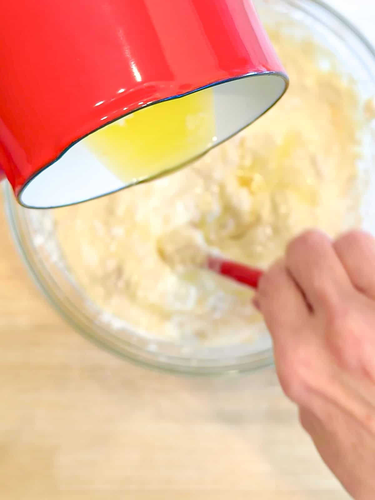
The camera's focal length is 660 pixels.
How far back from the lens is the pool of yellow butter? 32.2 cm
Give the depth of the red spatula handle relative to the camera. 38.0 cm
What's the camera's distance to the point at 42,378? 37.2 cm
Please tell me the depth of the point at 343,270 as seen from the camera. 31.3 cm
